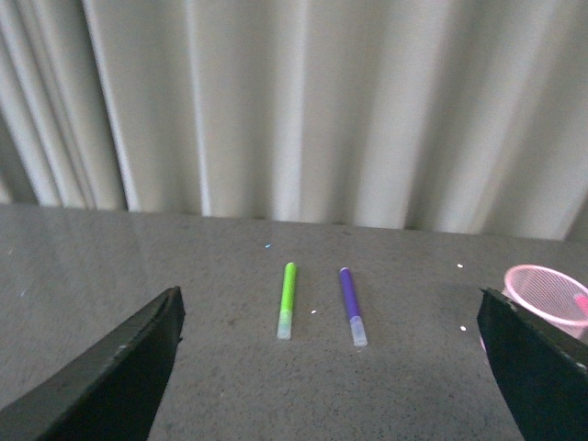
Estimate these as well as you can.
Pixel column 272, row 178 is 80 millimeters above the table.
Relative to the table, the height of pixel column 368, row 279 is 0 millimeters.
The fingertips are 271 millimeters off the table.
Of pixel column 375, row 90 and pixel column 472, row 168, pixel column 375, row 90 is higher.
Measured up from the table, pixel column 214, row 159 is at 116 millimeters.
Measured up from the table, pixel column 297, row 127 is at 181 millimeters.
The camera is 340 millimeters above the table.
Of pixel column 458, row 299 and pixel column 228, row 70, pixel column 458, row 299 is lower.
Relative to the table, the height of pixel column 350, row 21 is 331 millimeters.
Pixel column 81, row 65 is 257 millimeters above the table.
